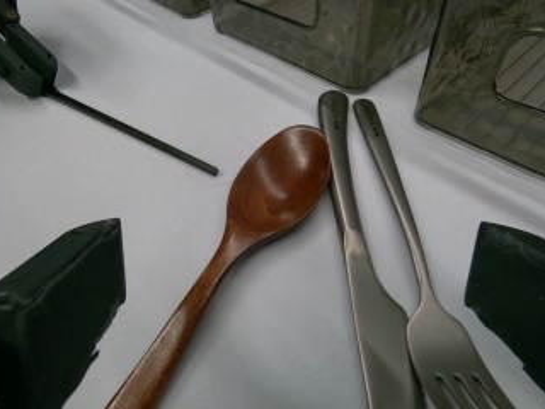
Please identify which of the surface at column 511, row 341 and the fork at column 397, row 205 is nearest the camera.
the surface at column 511, row 341
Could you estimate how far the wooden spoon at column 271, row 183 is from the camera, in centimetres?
roughly 16.9 centimetres
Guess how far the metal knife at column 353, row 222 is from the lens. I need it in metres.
roughly 0.163 metres
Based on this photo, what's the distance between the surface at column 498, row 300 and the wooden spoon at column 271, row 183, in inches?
roughly 4.1 inches
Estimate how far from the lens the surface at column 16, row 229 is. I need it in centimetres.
roughly 17.9 centimetres
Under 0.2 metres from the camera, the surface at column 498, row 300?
yes
